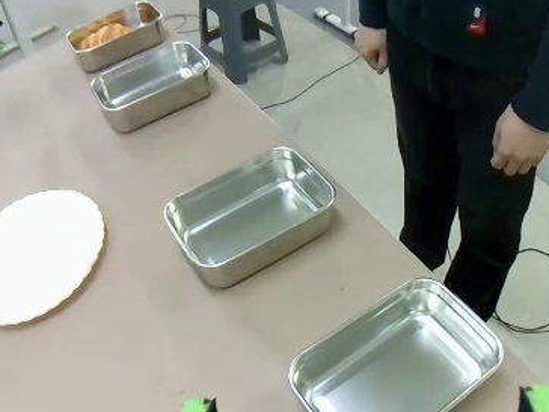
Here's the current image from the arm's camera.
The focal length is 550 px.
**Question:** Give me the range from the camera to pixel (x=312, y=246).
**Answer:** 0.646 metres

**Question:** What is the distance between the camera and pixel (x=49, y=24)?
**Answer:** 3.223 metres

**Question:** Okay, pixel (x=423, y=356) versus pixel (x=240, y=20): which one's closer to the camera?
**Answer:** Pixel (x=423, y=356)

